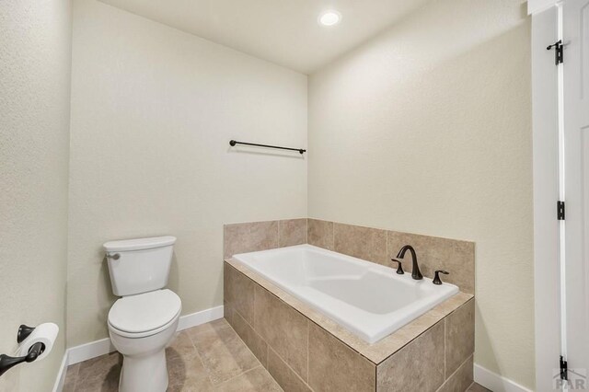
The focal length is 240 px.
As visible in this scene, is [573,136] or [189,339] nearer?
[573,136]

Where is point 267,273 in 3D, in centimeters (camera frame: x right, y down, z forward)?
(-20, 57, 178)

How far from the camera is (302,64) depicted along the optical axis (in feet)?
8.52

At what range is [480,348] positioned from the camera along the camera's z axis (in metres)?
1.48

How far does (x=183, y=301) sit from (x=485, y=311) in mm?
2212

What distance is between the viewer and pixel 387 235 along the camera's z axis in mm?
1977

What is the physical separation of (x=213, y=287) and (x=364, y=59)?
2481 millimetres

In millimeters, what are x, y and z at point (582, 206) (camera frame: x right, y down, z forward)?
(1355, 50, 1144)

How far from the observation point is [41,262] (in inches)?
43.0

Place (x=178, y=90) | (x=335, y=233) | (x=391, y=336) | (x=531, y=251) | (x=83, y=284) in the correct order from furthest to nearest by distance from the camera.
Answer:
(x=335, y=233), (x=178, y=90), (x=83, y=284), (x=531, y=251), (x=391, y=336)

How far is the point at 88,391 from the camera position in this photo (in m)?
1.43

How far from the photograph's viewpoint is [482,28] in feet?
4.84

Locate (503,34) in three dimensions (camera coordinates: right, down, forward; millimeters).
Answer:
(1201, -927, 1393)

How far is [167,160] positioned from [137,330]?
4.15 feet

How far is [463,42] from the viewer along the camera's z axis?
156 cm

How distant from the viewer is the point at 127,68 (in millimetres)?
1854

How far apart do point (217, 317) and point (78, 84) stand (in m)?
2.14

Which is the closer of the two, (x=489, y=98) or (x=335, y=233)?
(x=489, y=98)

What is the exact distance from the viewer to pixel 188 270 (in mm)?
2100

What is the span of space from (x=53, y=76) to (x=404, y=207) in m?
2.31

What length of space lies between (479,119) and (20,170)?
2234 millimetres

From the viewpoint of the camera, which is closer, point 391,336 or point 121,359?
point 391,336

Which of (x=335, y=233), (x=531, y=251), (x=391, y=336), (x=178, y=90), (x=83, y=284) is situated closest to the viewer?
(x=391, y=336)
